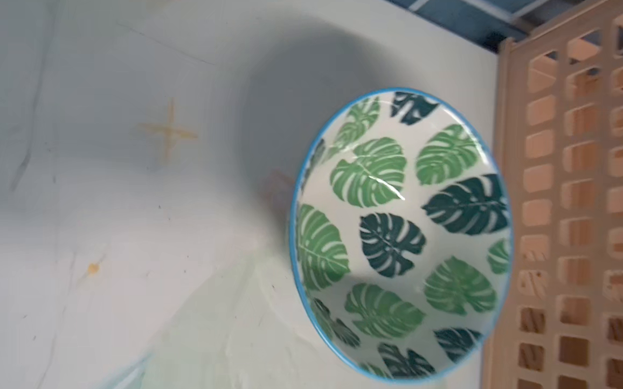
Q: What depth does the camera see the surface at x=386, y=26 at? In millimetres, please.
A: 267 millimetres
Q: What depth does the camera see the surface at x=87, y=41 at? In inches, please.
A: 6.5 inches
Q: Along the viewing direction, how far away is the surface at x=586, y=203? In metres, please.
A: 0.252 metres
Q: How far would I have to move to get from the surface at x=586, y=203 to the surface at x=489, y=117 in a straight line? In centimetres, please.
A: 8.1 centimetres
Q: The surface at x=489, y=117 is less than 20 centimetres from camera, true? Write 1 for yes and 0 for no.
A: 0
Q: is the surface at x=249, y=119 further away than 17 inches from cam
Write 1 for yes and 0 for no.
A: 0
